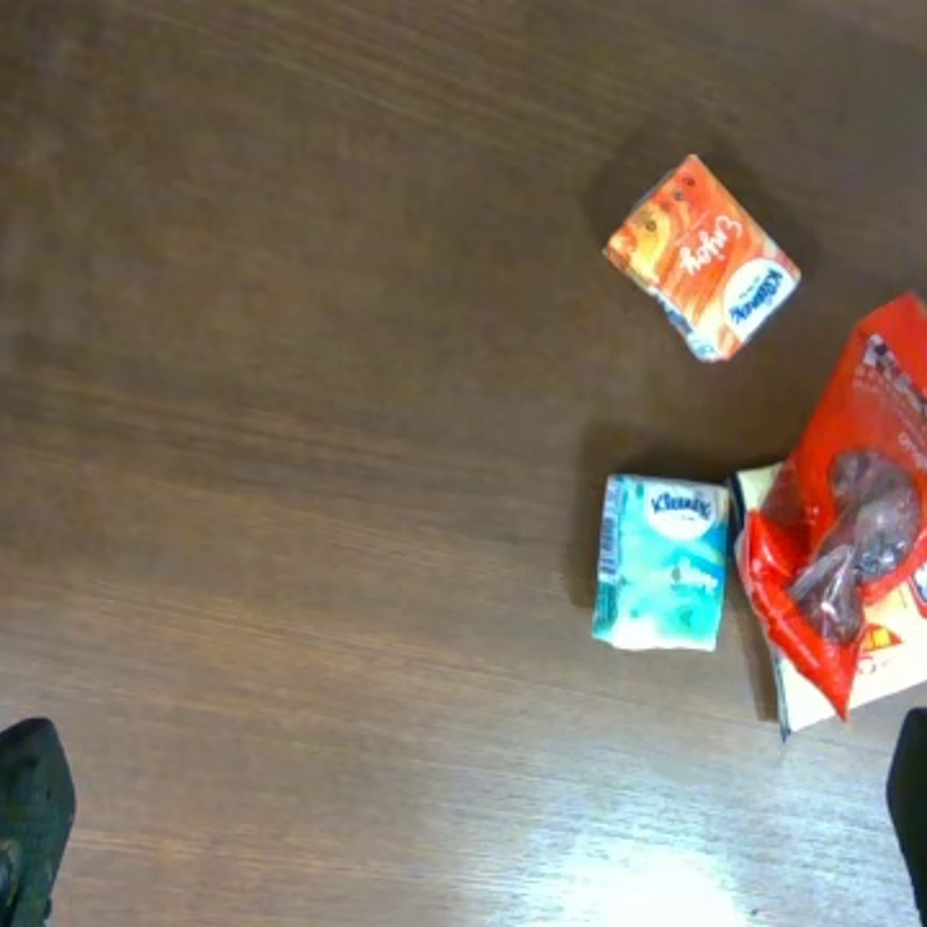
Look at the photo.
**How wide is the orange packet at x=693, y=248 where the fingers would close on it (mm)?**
approximately 74 mm

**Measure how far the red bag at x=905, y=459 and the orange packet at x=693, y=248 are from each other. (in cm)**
approximately 12.6 cm

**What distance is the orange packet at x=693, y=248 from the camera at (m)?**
approximately 0.357 m

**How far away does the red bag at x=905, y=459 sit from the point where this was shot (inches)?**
approximately 13.8 in

